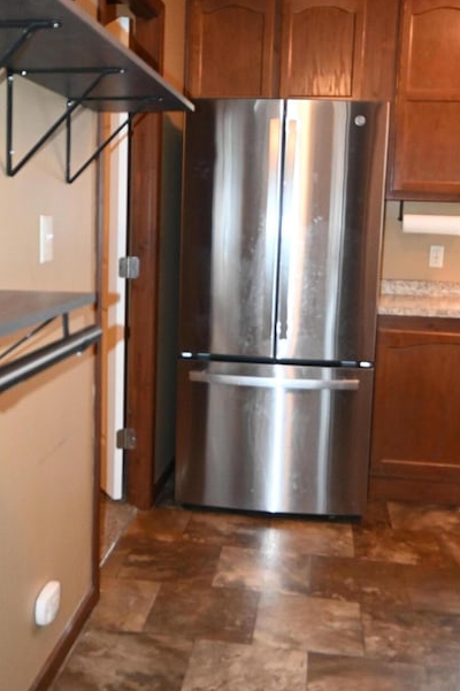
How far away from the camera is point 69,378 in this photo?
6.26ft

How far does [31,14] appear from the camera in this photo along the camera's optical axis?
95cm

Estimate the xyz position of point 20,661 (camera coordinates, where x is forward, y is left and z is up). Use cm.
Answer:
(172, 51, -76)

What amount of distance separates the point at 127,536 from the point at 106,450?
41 cm

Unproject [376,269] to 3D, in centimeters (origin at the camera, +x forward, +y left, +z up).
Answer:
(284, -60, 31)

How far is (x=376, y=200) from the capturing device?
9.12 feet

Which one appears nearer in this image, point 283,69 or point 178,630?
point 178,630

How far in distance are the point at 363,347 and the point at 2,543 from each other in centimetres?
175

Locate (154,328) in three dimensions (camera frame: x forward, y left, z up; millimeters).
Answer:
(2961, 322, 76)

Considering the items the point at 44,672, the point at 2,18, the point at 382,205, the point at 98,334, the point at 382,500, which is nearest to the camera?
the point at 2,18

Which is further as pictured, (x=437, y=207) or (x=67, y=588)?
(x=437, y=207)

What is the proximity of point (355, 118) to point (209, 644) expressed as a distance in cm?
195

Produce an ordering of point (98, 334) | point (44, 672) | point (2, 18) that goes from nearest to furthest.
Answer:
point (2, 18)
point (98, 334)
point (44, 672)

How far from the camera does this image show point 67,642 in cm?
205

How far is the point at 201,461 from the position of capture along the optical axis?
3.05 m

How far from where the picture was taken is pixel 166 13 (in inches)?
109

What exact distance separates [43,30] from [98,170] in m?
1.02

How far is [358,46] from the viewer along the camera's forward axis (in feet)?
10.2

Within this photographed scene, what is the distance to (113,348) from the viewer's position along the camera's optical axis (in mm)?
2932

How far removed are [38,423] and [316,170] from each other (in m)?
1.60

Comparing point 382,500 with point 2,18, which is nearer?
point 2,18

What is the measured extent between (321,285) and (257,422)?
0.64 metres

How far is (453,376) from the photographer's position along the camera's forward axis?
309 centimetres
